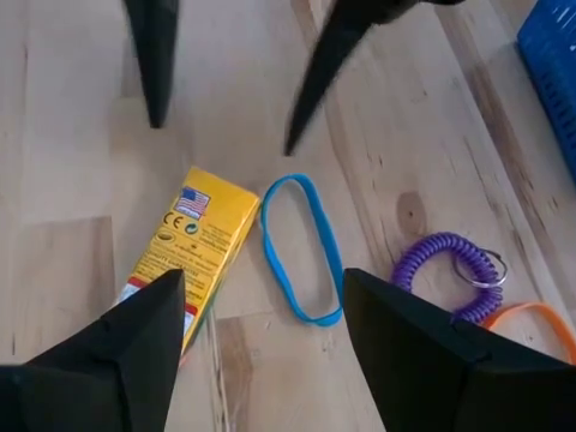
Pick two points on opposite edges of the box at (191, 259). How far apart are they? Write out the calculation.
Physical span ≈ 3.7 cm
Opposite edges: (152, 239), (224, 276)
Span in the image = sqrt((224 - 152)^2 + (276 - 239)^2) = 81 px
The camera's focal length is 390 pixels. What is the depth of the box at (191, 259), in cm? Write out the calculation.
Depth = focal length * physical span / span in the image = 390 * 3.7 / 81 = 17.8 cm
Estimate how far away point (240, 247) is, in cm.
19.1
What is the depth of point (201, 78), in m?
0.227
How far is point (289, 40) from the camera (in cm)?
24.4
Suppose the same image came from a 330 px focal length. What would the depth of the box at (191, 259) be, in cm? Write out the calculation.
Depth = focal length * physical span / span in the image = 330 * 3.7 / 81 = 15.1 cm
